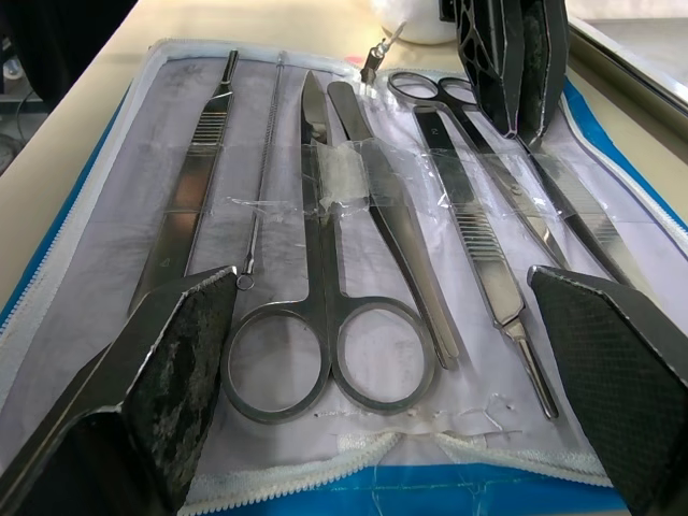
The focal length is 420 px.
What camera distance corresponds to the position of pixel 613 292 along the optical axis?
0.072 metres

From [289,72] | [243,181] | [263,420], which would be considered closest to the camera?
[263,420]

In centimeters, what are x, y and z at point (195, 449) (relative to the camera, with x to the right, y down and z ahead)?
(-2.6, 3.5, 7.3)

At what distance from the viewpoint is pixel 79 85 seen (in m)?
0.172

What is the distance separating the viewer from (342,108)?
0.530 feet

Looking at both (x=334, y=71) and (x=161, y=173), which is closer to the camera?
(x=161, y=173)

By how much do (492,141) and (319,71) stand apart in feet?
0.274

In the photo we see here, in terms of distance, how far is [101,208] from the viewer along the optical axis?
116 millimetres

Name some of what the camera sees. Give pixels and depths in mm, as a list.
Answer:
- slim handle [194,183]: 128 mm

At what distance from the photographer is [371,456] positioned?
0.258 feet

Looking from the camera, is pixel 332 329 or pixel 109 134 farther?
pixel 109 134

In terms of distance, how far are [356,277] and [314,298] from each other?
0.041ft

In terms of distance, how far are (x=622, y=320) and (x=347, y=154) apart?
9.6 cm

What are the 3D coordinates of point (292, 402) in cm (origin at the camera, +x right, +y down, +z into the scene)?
(-1.0, 3.1, 8.6)

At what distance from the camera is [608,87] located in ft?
0.632

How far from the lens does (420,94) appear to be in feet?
0.592

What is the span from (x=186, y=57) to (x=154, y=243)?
0.114 m

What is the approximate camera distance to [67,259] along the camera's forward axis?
4.01 inches
